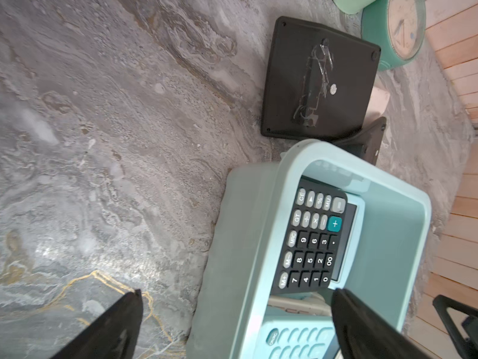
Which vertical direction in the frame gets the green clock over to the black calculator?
down
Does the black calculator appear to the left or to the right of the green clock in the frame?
left
